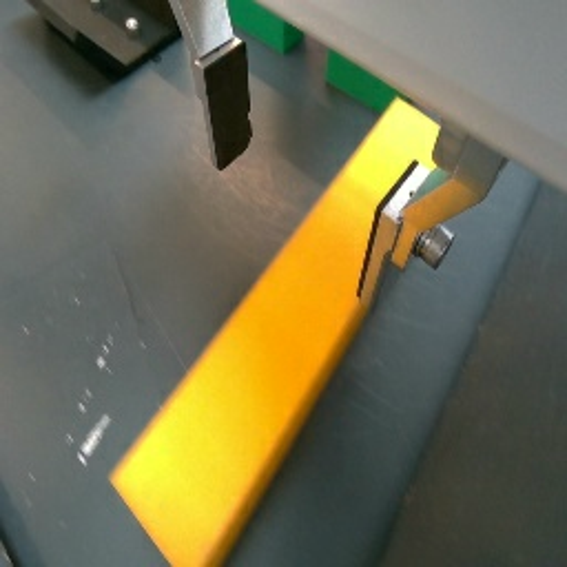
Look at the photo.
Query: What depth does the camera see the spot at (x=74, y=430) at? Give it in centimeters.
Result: About 15.4 cm
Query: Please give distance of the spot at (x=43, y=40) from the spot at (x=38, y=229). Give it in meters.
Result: About 0.159 m
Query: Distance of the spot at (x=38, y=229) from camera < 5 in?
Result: No
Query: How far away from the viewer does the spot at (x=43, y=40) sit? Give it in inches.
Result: About 11.1 in
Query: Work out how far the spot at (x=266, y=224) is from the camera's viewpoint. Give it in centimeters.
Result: About 20.5 cm
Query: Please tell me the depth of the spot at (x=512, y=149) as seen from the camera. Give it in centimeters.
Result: About 5.1 cm
